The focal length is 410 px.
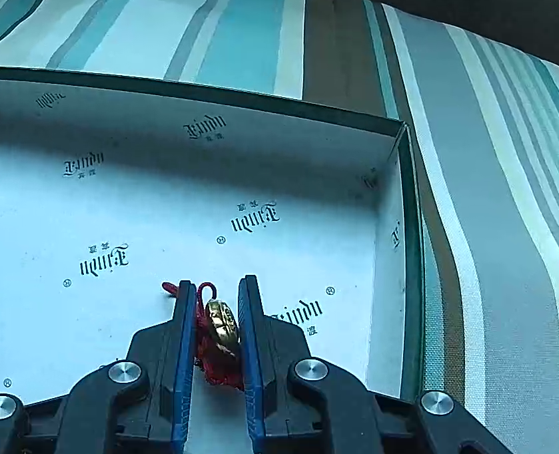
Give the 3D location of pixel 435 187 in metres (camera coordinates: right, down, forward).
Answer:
(0.078, -0.018, 0.192)

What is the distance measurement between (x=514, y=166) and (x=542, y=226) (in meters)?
0.04

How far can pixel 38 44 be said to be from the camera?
0.672 ft

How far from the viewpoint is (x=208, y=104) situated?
0.15 m

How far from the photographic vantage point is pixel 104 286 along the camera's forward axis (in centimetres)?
13.3

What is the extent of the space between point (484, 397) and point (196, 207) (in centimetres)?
13.4

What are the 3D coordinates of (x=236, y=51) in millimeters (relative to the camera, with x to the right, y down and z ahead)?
(-24, -103, 223)

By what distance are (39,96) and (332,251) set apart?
14.0 cm

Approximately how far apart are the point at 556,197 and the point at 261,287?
0.624 feet

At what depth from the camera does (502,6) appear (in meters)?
0.47

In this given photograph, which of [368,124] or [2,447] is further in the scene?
[368,124]

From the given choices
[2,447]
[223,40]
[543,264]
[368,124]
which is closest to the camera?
[2,447]

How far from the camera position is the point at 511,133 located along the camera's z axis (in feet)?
0.76

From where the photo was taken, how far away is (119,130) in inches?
6.26

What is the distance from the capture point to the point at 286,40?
0.797 ft

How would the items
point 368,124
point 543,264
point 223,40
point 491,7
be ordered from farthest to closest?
point 491,7, point 223,40, point 543,264, point 368,124

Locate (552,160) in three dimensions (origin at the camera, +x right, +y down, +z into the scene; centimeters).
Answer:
(18.5, -3.8, 22.5)

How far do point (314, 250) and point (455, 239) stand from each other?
0.223 ft

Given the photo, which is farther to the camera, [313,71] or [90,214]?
[313,71]

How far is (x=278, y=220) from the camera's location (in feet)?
0.51

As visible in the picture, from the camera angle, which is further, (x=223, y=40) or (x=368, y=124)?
(x=223, y=40)

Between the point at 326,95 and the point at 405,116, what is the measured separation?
4.9 centimetres

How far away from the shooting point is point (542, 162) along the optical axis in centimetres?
22.2
